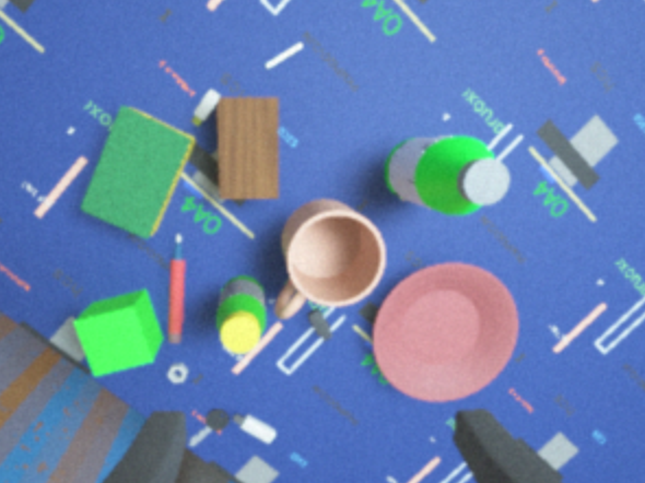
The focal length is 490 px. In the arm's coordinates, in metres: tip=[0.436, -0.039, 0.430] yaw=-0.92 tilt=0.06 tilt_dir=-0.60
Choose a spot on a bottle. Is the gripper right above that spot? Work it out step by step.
Bottle: pixel (241, 313)
Where the gripper would land: (269, 218)
Offset right in the image: about -0.026 m
Offset up in the image: about -0.062 m
Image right, in the arm's axes = (cos(yaw), sin(yaw)) = (cos(-0.92), sin(-0.92)) = (0.606, -0.796)
Image up, in the arm's axes = (-sin(yaw), cos(yaw)) = (0.796, 0.606)
Move = offset right * image right + offset up * image up = -0.026 * (0.606, -0.796) + (-0.062) * (0.796, 0.606) = (-0.065, -0.017) m
Goal = tip + move = (0.436, -0.039) + (-0.065, -0.017) = (0.371, -0.056) m
Distance to move = sqrt((-0.065)^2 + (-0.017)^2) = 0.067 m
Lined up (within 0.02 m)? 0.067 >= 0.02, so no
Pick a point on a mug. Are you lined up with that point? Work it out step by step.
Mug: pixel (329, 256)
Where the gripper would land: (269, 218)
Offset right in the image: about 0.057 m
Offset up in the image: about -0.037 m
Image right, in the arm's axes = (cos(yaw), sin(yaw)) = (cos(-0.92), sin(-0.92)) = (0.606, -0.796)
Image up, in the arm's axes = (-sin(yaw), cos(yaw)) = (0.796, 0.606)
Move = offset right * image right + offset up * image up = 0.057 * (0.606, -0.796) + (-0.037) * (0.796, 0.606) = (0.005, -0.068) m
Goal = tip + move = (0.436, -0.039) + (0.005, -0.068) = (0.441, -0.107) m
Distance to move = sqrt(0.005^2 + (-0.068)^2) = 0.068 m
Lined up (within 0.02 m)? 0.068 >= 0.02, so no
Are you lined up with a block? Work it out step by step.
Block: pixel (248, 147)
Where the gripper would land: (269, 218)
Offset right in the image: about -0.019 m
Offset up in the image: about 0.066 m
Image right, in the arm's axes = (cos(yaw), sin(yaw)) = (cos(-0.92), sin(-0.92)) = (0.606, -0.796)
Image up, in the arm's axes = (-sin(yaw), cos(yaw)) = (0.796, 0.606)
Move = offset right * image right + offset up * image up = -0.019 * (0.606, -0.796) + 0.066 * (0.796, 0.606) = (0.041, 0.055) m
Goal = tip + move = (0.436, -0.039) + (0.041, 0.055) = (0.477, 0.016) m
Distance to move = sqrt(0.041^2 + 0.055^2) = 0.069 m
Lined up (within 0.02 m)? 0.069 >= 0.02, so no
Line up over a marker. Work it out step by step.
Marker: pixel (176, 293)
Where the gripper would land: (269, 218)
Offset right in the image: about -0.089 m
Offset up in the image: about -0.069 m
Image right, in the arm's axes = (cos(yaw), sin(yaw)) = (cos(-0.92), sin(-0.92)) = (0.606, -0.796)
Image up, in the arm's axes = (-sin(yaw), cos(yaw)) = (0.796, 0.606)
Move = offset right * image right + offset up * image up = -0.089 * (0.606, -0.796) + (-0.069) * (0.796, 0.606) = (-0.109, 0.029) m
Goal = tip + move = (0.436, -0.039) + (-0.109, 0.029) = (0.327, -0.010) m
Distance to move = sqrt((-0.109)^2 + 0.029^2) = 0.113 m
Lined up already (within 0.02 m)? 0.113 >= 0.02, so no
